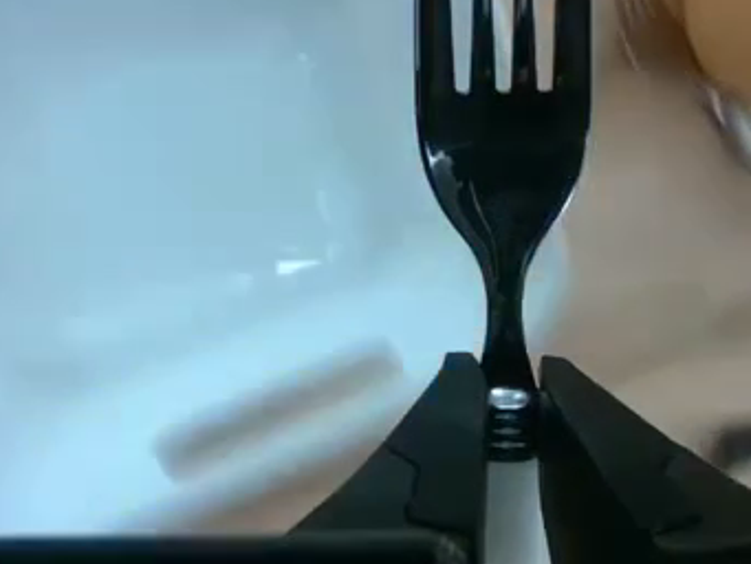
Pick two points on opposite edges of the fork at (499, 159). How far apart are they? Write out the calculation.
Real size: about 2.3 cm
Edges: (423, 159), (582, 159)
Apparent size = 582 - 423 = 159 px
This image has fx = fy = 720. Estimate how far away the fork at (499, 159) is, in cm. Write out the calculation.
Depth = focal length * real size / apparent size = 720 * 2.3 / 159 = 10.4 cm
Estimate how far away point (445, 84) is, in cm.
10.2
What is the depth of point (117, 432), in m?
0.209
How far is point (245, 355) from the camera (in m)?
0.219
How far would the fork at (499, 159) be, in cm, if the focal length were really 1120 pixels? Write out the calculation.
Depth = focal length * real size / apparent size = 1120 * 2.3 / 159 = 16.2 cm
